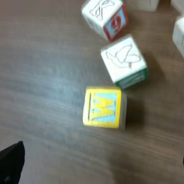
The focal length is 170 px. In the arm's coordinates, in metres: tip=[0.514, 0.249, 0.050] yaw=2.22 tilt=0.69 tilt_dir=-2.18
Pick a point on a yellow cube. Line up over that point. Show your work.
Yellow cube: at (105, 106)
Going straight down, the gripper lands at: (120, 143)
Gap right in the picture ~ -0.006 m
Gap up in the picture ~ 0.031 m
Picture right, in the arm's axes = (cos(yaw), sin(yaw)) = (cos(2.22), sin(2.22)) = (-0.605, 0.797)
Picture up, in the arm's axes = (-sin(yaw), cos(yaw)) = (-0.797, -0.605)
Move = gap right * picture right + gap up * picture up = -0.006 * (-0.605, 0.797) + 0.031 * (-0.797, -0.605) = (-0.021, -0.024) m
New position = tip + move = (0.514, 0.249) + (-0.021, -0.024) = (0.493, 0.225) m
Distance to move = sqrt((-0.021)**2 + (-0.024)**2) = 0.032 m
Lined up already (within 0.02 m)? 0.032 >= 0.02, so no
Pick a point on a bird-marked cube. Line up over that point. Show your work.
Bird-marked cube: at (124, 60)
Going straight down, the gripper lands at: (120, 143)
Gap right in the picture ~ 0.010 m
Gap up in the picture ~ 0.068 m
Picture right, in the arm's axes = (cos(yaw), sin(yaw)) = (cos(2.22), sin(2.22)) = (-0.605, 0.797)
Picture up, in the arm's axes = (-sin(yaw), cos(yaw)) = (-0.797, -0.605)
Move = gap right * picture right + gap up * picture up = 0.010 * (-0.605, 0.797) + 0.068 * (-0.797, -0.605) = (-0.060, -0.033) m
New position = tip + move = (0.514, 0.249) + (-0.060, -0.033) = (0.454, 0.216) m
Distance to move = sqrt((-0.060)**2 + (-0.033)**2) = 0.068 m
Lined up already (within 0.02 m)? 0.068 >= 0.02, so no
